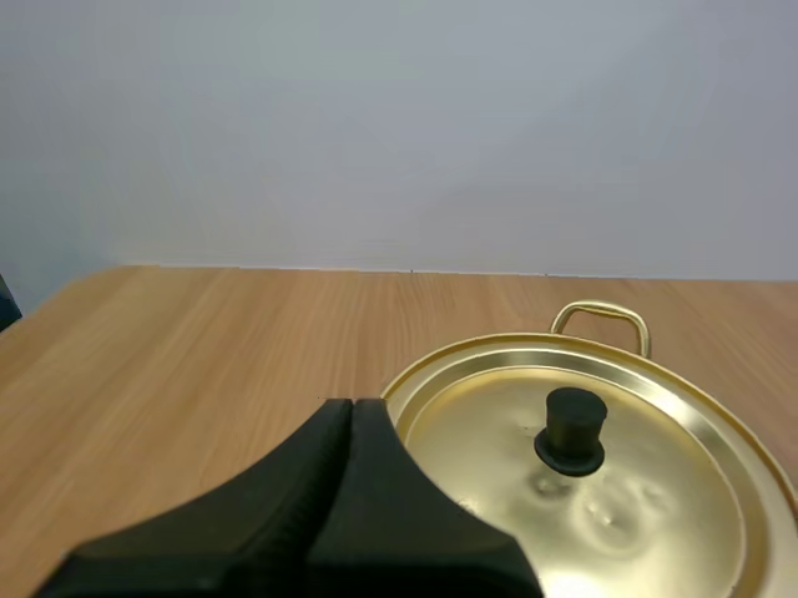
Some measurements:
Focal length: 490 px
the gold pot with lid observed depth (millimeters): 202
